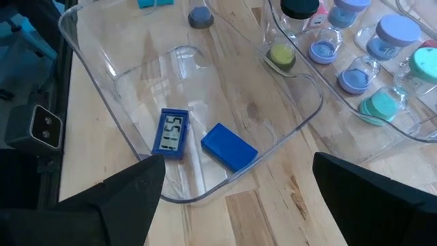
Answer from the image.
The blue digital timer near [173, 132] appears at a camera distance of 26.9 cm.
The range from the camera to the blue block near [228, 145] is 26.1 cm.
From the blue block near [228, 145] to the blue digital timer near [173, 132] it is 7.0 cm.
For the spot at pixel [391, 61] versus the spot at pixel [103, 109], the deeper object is the spot at pixel [391, 61].
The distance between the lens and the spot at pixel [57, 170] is 25.8 cm.
